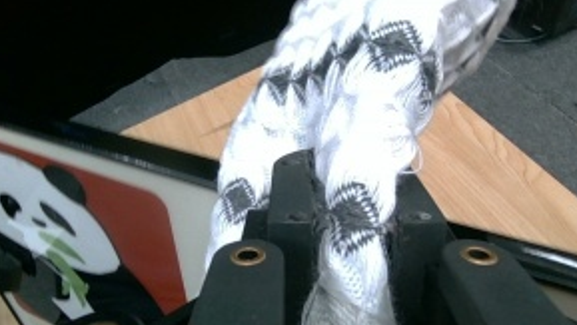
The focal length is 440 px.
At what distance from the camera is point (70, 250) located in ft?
0.648

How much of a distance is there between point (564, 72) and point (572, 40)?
0.542 ft

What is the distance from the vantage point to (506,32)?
1474mm

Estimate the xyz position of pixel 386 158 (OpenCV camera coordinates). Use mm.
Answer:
(19, -1, 83)

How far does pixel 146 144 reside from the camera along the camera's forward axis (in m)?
0.147

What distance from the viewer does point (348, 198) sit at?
0.261 feet

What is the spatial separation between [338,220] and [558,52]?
1.646 m

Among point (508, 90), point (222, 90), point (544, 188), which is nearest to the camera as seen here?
point (544, 188)

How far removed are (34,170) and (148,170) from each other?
0.062m

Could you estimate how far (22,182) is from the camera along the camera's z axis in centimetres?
18.1

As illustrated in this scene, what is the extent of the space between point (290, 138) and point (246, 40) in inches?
56.38

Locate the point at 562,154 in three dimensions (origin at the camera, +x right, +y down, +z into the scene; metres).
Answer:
(0.769, -0.022, 1.186)

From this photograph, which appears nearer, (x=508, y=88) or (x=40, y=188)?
(x=40, y=188)

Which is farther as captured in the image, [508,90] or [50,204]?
[508,90]

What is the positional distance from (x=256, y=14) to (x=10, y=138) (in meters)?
1.330

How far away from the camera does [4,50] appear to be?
113.0 cm

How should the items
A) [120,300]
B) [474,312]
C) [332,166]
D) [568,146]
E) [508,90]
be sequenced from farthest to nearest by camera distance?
[508,90], [568,146], [120,300], [332,166], [474,312]

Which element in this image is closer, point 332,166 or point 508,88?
point 332,166

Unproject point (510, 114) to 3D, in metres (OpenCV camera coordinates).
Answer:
(0.675, -0.146, 1.294)

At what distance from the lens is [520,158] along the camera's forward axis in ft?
1.484

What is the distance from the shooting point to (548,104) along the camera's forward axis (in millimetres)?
1295

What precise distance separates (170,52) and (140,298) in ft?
4.222

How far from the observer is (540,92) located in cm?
132.7
